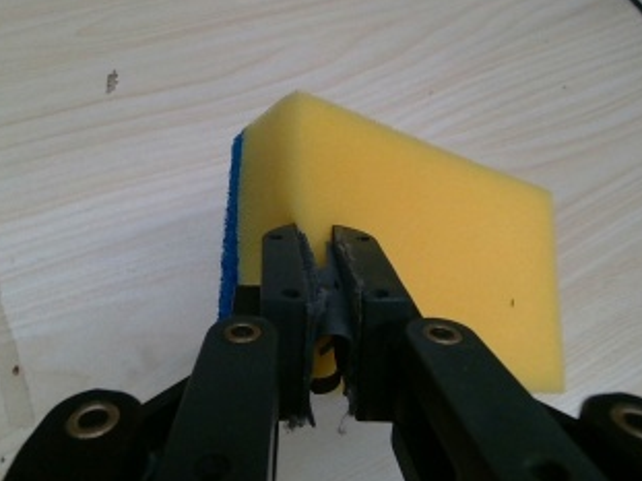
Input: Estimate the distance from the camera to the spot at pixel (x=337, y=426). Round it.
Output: The estimated depth of the spot at pixel (x=337, y=426) from the camera is 19 centimeters.
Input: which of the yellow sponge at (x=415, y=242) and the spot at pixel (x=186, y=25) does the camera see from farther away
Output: Of the pair the yellow sponge at (x=415, y=242) and the spot at pixel (x=186, y=25), the one farther out is the spot at pixel (x=186, y=25).
